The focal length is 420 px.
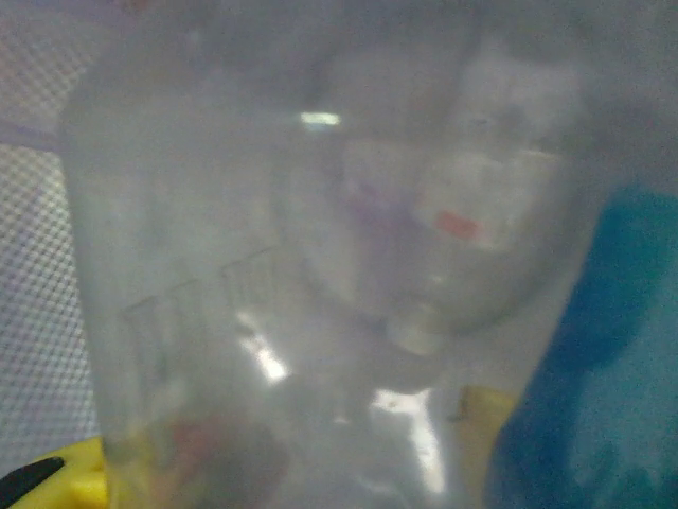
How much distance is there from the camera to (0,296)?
0.288 meters

